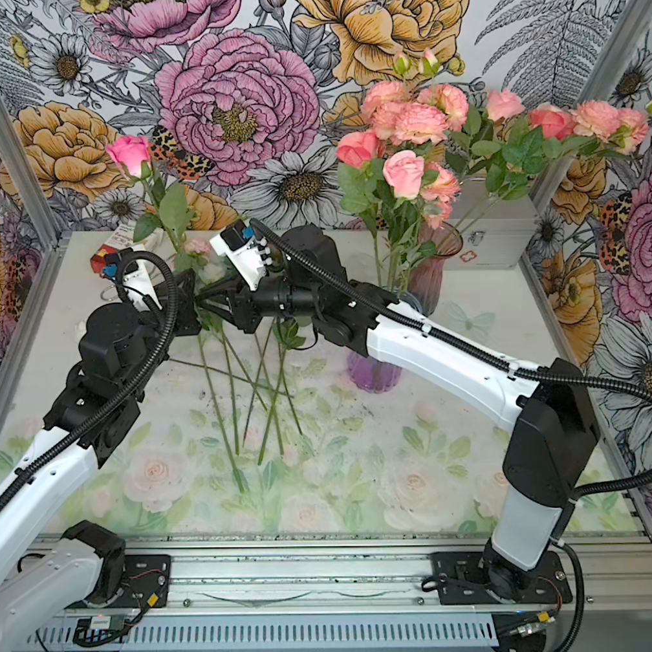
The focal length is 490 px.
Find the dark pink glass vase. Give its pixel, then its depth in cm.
(427, 273), 98.2 cm
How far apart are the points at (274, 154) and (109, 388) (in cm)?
70.0
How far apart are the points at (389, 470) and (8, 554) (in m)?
0.62
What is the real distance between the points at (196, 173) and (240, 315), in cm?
56.1
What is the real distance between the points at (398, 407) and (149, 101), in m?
0.79
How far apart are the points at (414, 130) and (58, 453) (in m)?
0.59
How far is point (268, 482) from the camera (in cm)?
85.2
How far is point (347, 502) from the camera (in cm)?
83.0
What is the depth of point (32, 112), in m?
1.02
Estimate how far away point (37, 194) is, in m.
1.16
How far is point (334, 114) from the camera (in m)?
1.03
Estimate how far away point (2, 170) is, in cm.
105.8
